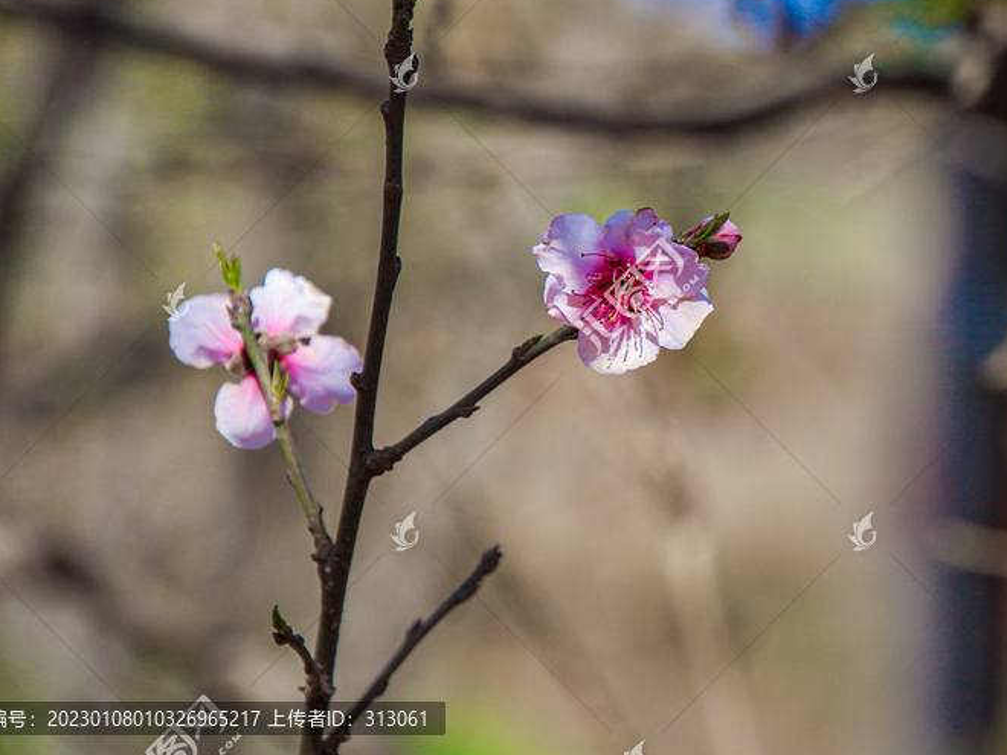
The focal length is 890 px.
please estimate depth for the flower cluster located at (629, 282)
17.7cm

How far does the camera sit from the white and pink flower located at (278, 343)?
19.5cm

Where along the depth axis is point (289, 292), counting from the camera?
19.9cm

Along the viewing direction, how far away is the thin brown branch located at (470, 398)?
15.8cm

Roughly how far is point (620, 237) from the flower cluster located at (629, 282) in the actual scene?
1.0cm

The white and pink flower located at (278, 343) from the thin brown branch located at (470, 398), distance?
6.2cm

